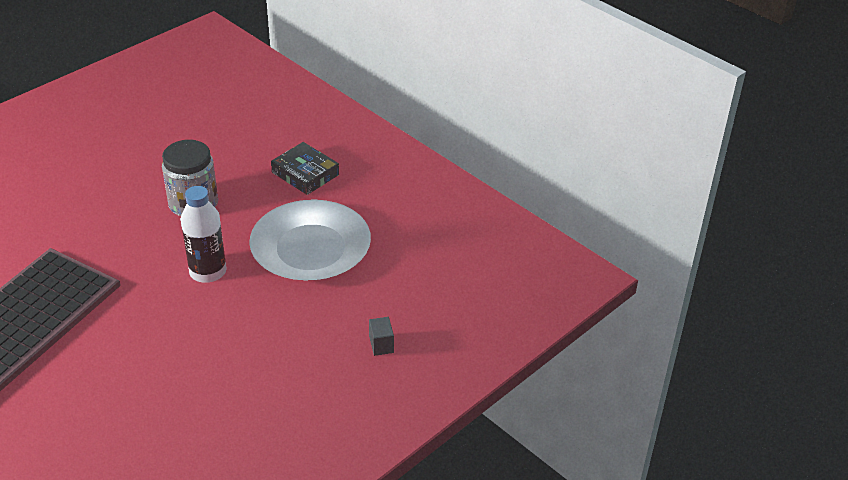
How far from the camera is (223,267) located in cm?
161.9

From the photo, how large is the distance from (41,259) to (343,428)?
527 millimetres

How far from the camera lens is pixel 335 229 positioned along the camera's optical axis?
1.697 m

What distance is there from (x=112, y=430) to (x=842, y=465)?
5.058 ft

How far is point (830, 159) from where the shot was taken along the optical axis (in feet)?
10.076

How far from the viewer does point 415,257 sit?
5.452ft

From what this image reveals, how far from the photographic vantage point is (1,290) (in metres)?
1.576

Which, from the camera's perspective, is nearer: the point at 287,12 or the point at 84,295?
the point at 84,295

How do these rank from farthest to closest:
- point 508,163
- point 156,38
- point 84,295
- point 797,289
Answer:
1. point 797,289
2. point 156,38
3. point 508,163
4. point 84,295

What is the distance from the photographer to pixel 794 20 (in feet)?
11.817

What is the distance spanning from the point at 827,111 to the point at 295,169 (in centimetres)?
200.4

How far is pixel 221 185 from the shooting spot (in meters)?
1.776

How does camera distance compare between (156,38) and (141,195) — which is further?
(156,38)

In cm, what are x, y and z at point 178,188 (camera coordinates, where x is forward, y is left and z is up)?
(167.4, 35.9, 7.5)

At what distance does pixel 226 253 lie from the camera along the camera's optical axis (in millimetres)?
1661

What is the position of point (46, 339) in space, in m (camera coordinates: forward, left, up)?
(1.509, 0.498, -0.131)

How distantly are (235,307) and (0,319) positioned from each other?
0.311 meters

